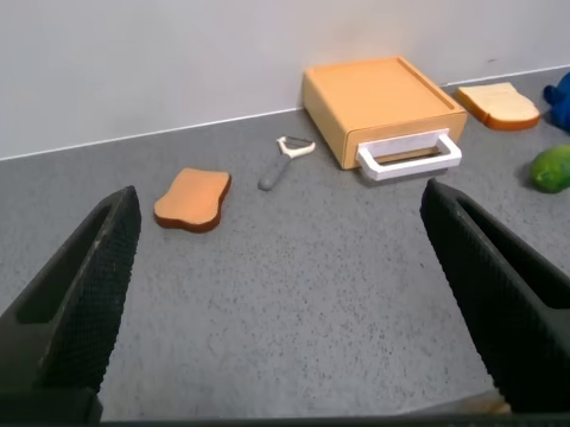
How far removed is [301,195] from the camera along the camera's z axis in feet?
1.928

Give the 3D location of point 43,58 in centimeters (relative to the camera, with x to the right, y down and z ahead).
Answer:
(-38.2, -24.5, 56.9)

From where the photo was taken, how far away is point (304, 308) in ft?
1.482

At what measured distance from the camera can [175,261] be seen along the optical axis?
495mm

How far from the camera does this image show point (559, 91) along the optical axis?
742 mm

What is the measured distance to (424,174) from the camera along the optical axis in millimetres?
621

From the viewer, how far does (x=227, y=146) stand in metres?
0.672

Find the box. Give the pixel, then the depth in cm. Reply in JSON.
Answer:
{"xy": [382, 101], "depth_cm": 63.6}

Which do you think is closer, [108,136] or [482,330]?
[482,330]

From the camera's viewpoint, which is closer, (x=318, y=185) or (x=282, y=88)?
(x=318, y=185)

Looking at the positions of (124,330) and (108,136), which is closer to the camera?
(124,330)

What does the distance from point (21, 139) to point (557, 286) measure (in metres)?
0.779

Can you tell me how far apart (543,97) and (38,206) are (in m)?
0.933

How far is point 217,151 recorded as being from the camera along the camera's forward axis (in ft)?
2.177

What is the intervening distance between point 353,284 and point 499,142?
40.3 cm

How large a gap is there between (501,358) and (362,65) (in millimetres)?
713

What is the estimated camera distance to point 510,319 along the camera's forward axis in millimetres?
86

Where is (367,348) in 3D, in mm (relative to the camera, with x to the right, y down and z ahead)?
(87, 144, 420)
